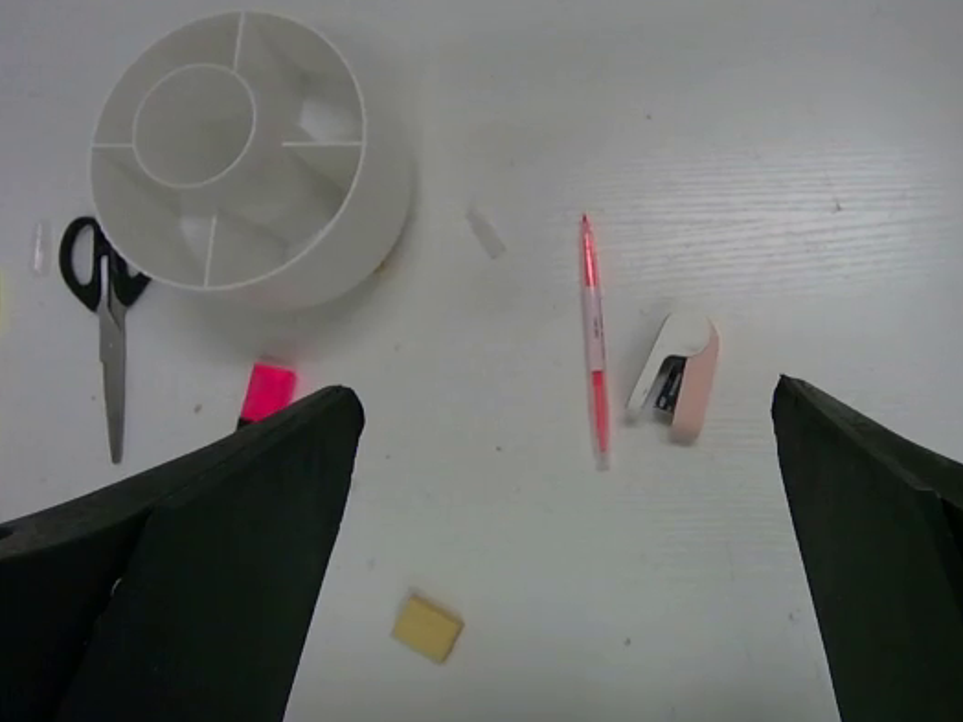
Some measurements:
**Question:** Which way, and how far, should the hand shift sideways to be centered on the red pen seen at (592,298) (millimetres)?
**Answer:** 8 millimeters right.

**Question:** How far are you from the scissors seen at (111,289)? Measure from the fingertips. (in millimetres)
**Answer:** 421 millimeters.

**Question:** Give the straight-line distance between the round white organiser seen at (245,184) and the tool tip. (in millimetres)
**Answer:** 264 millimeters.

**Question:** In the approach direction, what's the distance between the fingertips and the red pen seen at (592,298) (millimetres)?
**Answer:** 193 millimeters.

